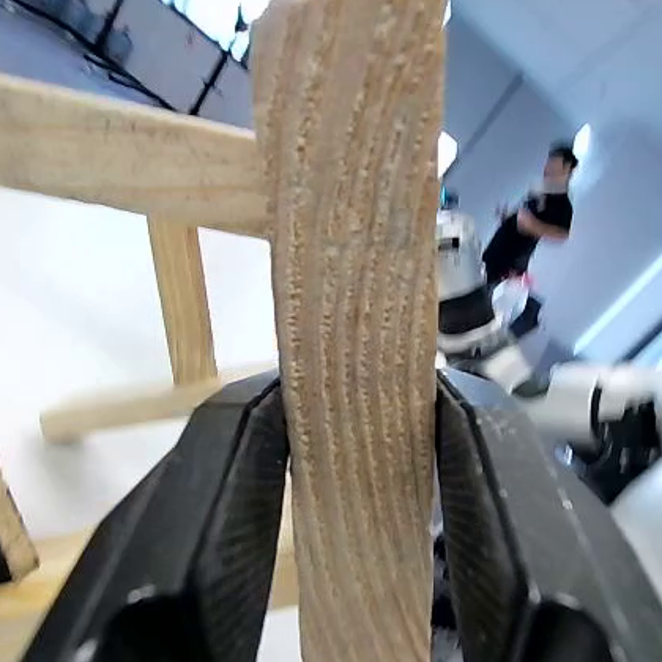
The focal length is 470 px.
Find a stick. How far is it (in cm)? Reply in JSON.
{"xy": [347, 57], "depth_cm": 7.2}
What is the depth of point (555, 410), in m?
0.373
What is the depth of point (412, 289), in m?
0.080
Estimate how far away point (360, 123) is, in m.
0.075
